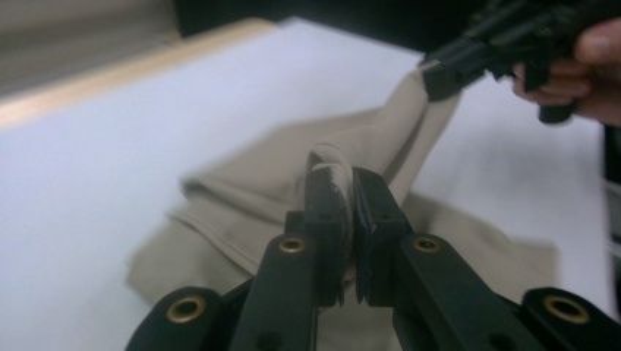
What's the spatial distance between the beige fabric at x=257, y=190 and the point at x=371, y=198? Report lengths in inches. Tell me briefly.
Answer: Around 7.1 in.
